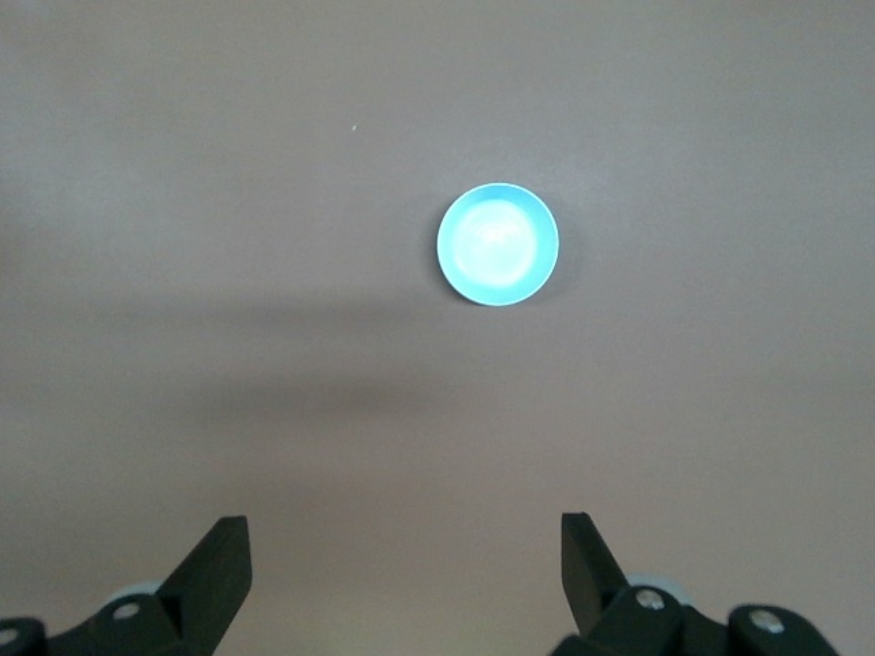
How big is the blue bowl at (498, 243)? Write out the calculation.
True size ≈ 12.5 cm
Opposite edges: (497, 183), (497, 306)
Apparent size = 306 - 183 = 123 px
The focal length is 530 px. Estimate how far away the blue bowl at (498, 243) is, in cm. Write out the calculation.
Distance = focal length * true size / apparent size = 530 * 12.5 / 123 = 53.9 cm
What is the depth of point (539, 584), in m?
0.63
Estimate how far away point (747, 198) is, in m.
0.55
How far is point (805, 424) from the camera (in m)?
0.59
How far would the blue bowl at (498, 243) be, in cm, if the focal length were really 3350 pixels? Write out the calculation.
Distance = focal length * true size / apparent size = 3350 * 12.5 / 123 = 340.4 cm
